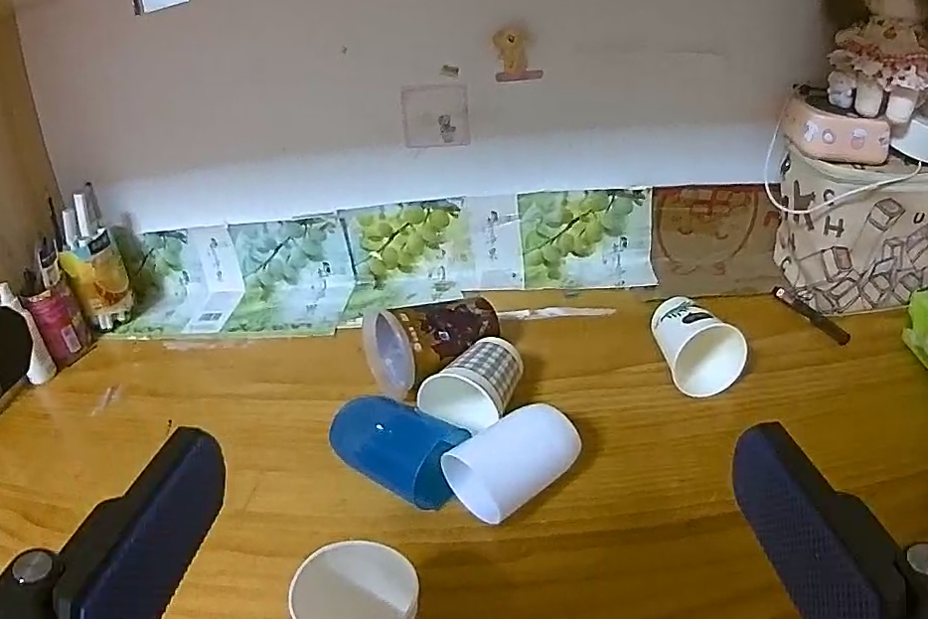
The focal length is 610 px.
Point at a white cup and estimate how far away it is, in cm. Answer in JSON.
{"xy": [513, 461], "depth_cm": 41.5}
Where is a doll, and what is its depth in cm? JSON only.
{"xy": [894, 45], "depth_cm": 48.7}
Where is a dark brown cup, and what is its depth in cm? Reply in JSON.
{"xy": [433, 332], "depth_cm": 54.5}
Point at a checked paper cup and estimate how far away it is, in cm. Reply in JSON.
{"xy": [473, 382], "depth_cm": 47.2}
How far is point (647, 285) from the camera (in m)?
0.696
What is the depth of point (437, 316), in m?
0.559
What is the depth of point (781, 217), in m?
0.678
